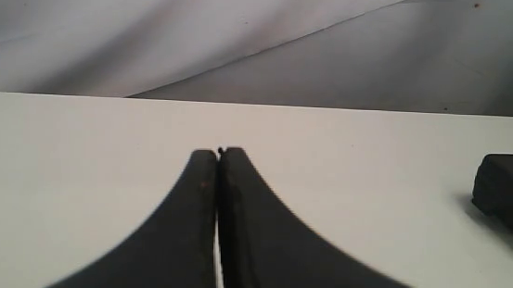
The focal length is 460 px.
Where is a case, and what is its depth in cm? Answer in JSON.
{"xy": [494, 191], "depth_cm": 47.1}
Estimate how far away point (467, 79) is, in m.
0.989
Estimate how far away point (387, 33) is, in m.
0.924
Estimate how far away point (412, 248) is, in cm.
45.1
